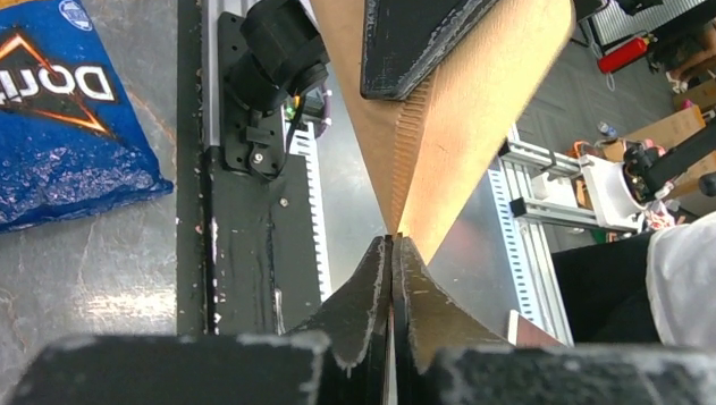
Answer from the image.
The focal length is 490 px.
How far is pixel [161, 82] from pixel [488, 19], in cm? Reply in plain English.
From pixel [161, 82] to pixel [488, 19] it is 44.7 cm.
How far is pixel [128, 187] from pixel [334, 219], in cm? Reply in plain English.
From pixel [128, 187] to pixel [334, 219] it is 22.7 cm.
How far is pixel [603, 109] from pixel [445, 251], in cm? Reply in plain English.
From pixel [603, 109] to pixel [445, 251] it is 329.7 cm.
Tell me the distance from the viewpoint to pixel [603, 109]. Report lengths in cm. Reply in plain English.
The estimated depth of pixel [603, 109] from the camera is 341.3 cm.
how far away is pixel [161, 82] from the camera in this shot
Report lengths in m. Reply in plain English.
From the lens, pixel [161, 82] is about 0.504 m away.
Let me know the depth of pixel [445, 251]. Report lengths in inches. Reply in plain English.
Looking through the camera, pixel [445, 251] is about 26.3 in away.
